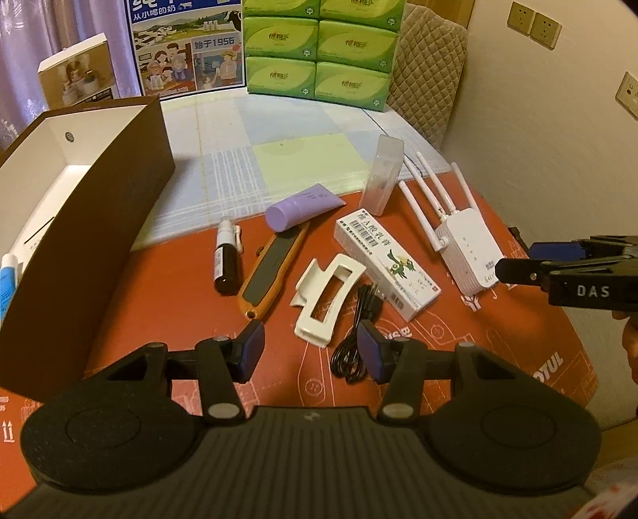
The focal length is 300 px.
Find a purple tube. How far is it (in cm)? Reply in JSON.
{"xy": [303, 208], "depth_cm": 30.0}
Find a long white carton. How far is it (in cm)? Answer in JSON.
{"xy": [387, 264], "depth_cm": 28.0}
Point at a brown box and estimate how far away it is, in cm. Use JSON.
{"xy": [100, 224], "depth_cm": 23.1}
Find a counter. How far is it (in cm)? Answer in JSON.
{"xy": [168, 308], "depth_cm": 26.3}
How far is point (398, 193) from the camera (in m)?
0.378
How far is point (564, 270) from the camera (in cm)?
13.4
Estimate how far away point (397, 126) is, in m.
0.479
